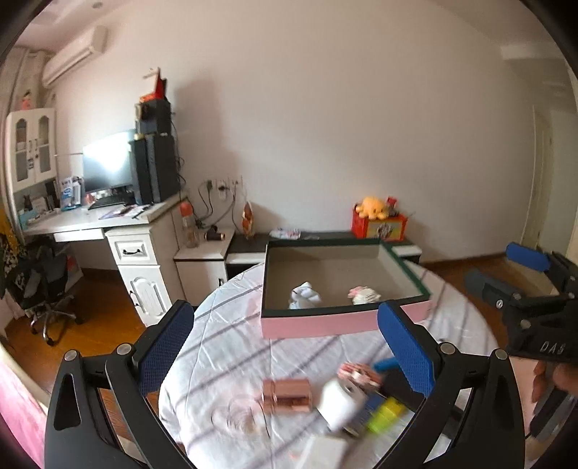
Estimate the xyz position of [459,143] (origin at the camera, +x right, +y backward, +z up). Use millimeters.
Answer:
(1425, -1265, 761)

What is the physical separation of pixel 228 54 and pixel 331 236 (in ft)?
4.524

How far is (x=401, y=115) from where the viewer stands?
1.204m

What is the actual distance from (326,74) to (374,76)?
0.341 metres

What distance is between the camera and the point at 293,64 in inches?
42.16

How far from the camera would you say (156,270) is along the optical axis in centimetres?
96.3

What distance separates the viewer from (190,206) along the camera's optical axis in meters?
1.119

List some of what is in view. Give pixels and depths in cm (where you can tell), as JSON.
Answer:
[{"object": "desk", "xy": [108, 224], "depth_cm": 85.0}, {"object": "copper-coloured can", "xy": [287, 395], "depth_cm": 19.2}, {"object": "pink-sided box", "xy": [325, 324], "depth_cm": 30.5}, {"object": "pink-and-white block toy", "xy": [364, 294], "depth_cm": 35.8}, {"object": "office chair", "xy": [43, 289]}, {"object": "white roll", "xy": [341, 404], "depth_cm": 17.3}]

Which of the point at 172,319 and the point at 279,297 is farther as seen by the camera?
the point at 279,297

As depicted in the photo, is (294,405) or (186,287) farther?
(186,287)

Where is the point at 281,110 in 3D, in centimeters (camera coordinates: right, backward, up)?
(-1.5, -119.0, 76.3)

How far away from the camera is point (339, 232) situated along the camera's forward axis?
148.2 cm

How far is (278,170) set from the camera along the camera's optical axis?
4.369 feet

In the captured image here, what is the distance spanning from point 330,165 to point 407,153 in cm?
58.5

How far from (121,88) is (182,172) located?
2.897 feet

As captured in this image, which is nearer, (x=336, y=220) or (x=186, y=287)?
(x=186, y=287)

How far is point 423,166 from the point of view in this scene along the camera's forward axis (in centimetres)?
134.6

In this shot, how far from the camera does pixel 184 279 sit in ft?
3.854
